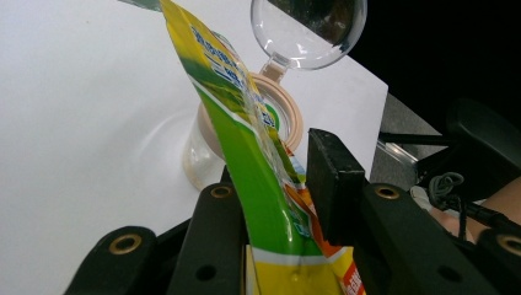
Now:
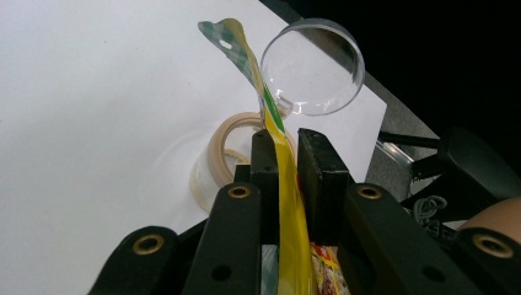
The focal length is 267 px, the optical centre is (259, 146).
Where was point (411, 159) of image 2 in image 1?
[414, 158]
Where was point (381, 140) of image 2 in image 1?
[382, 141]
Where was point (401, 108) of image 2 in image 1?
[400, 109]
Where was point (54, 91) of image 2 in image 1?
[31, 69]
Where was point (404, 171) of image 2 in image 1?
[409, 171]
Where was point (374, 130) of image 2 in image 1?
[377, 110]
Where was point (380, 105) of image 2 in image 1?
[381, 85]
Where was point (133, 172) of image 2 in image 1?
[119, 151]
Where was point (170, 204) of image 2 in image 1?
[161, 185]
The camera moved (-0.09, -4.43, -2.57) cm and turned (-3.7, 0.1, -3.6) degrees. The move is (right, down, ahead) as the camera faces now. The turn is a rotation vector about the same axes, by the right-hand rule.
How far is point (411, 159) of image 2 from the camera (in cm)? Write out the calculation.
Same point in image 1: (414, 158)
Lens distortion: small
Without the rotation = (414, 158) rotated by (3.7, -0.1, 3.6) degrees = (413, 150)
Disparity in y = 150 − 159 = -9 px, too small to triangulate
Depth ≈ 148.0 cm
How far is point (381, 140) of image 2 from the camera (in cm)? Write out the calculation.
Same point in image 1: (382, 141)
Lens distortion: small
Without the rotation = (382, 141) rotated by (3.7, -0.1, 3.6) degrees = (382, 131)
Disparity in y = 131 − 140 = -9 px, too small to triangulate
Depth ≈ 143.7 cm
